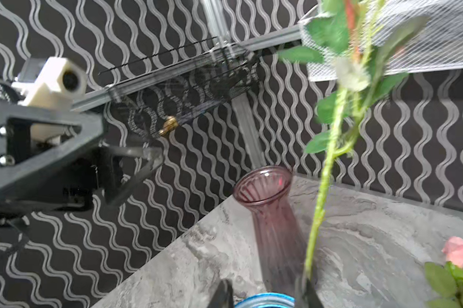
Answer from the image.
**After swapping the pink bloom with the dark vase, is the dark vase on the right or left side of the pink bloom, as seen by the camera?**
right

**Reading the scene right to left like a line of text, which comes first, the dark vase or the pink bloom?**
the pink bloom

